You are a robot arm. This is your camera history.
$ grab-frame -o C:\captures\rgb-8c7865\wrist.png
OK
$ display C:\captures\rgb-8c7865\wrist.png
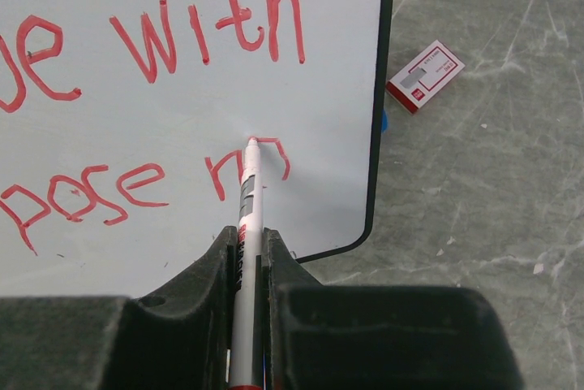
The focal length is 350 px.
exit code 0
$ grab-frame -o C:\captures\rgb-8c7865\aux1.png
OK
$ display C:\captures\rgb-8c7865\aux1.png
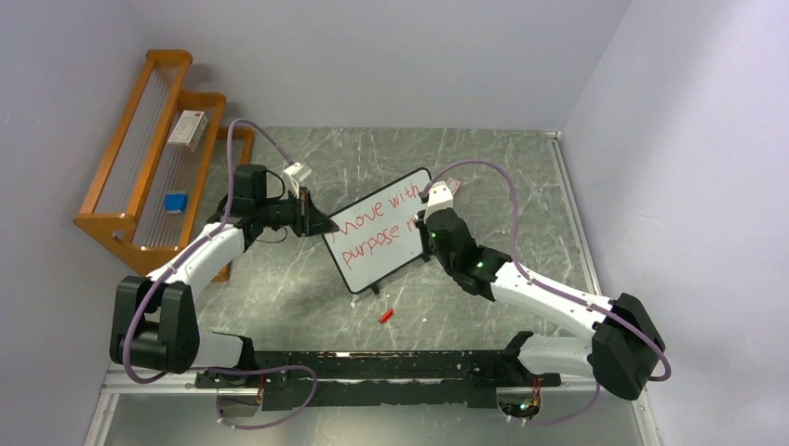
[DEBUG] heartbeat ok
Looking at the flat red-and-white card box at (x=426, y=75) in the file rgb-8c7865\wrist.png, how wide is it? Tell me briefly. Probably around 3.7 centimetres.
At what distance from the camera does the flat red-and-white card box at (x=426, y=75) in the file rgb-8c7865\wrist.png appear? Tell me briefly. Roughly 31.8 centimetres.
